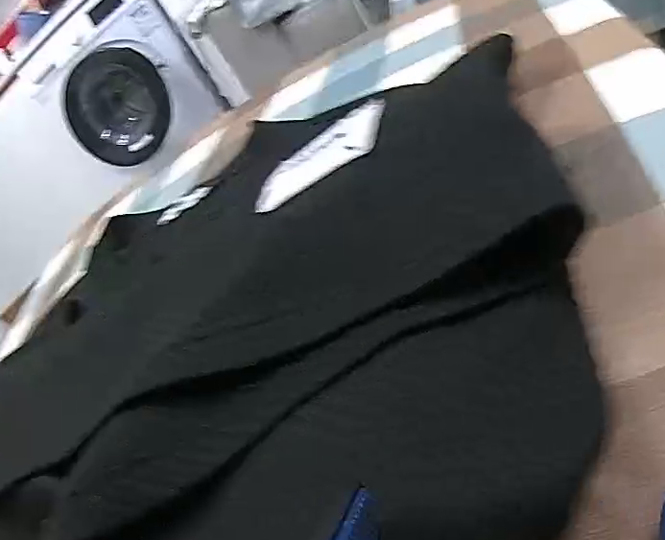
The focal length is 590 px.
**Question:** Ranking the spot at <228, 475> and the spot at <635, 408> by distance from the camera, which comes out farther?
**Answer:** That would be the spot at <228, 475>.

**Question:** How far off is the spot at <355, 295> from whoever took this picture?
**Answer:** The camera is 18.8 cm from the spot at <355, 295>.

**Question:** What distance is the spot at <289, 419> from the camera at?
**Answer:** Somewhere near 18.1 cm.

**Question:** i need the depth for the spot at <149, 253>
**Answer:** Estimated at 43.9 cm.

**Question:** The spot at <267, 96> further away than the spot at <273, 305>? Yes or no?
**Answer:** yes

